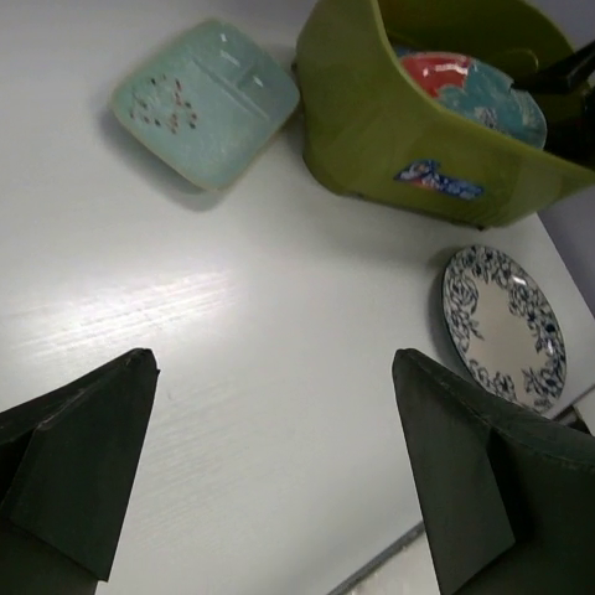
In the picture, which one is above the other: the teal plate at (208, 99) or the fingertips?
the teal plate at (208, 99)
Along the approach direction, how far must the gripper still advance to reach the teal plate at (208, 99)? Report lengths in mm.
about 389 mm
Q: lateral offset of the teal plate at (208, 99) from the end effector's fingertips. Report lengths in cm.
7.6 cm left
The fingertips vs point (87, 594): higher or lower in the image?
higher
